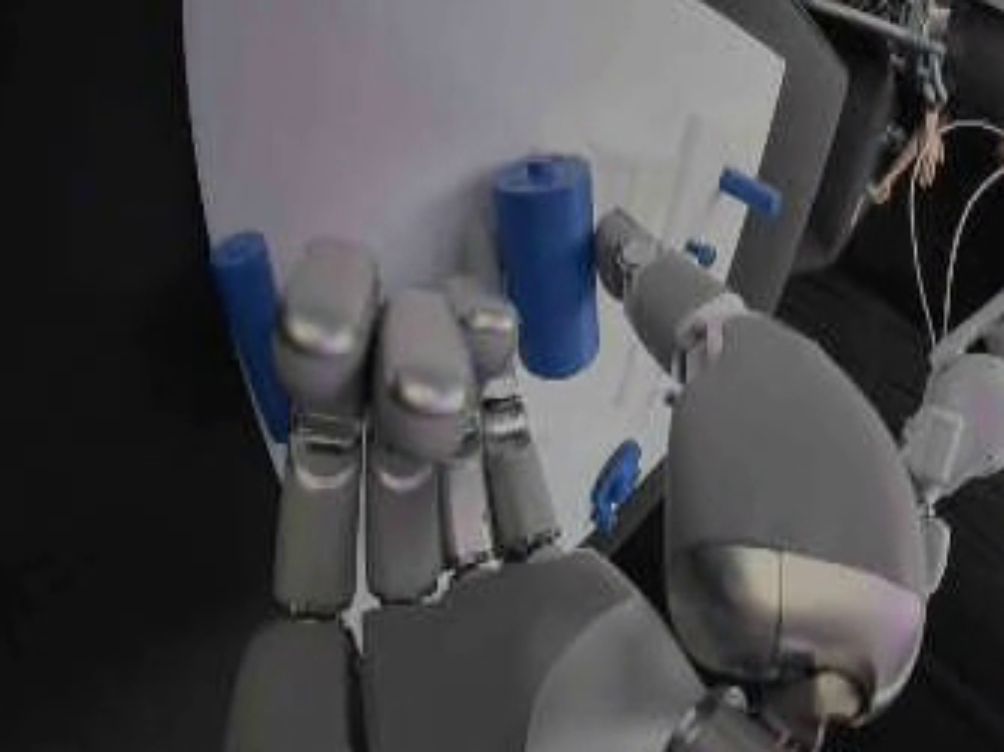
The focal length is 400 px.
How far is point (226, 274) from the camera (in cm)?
7.1
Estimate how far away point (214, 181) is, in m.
0.072
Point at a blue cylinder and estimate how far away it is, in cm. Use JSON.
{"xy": [543, 202], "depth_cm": 12.2}
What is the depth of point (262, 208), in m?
0.083
